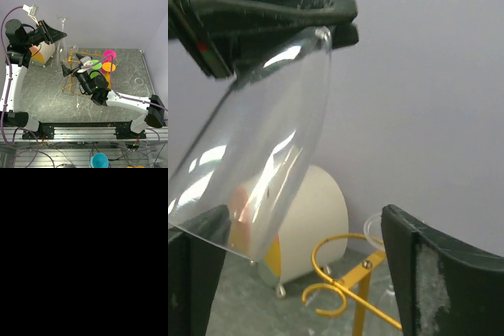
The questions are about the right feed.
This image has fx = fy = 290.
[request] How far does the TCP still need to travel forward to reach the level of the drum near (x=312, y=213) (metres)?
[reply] About 0.223 m
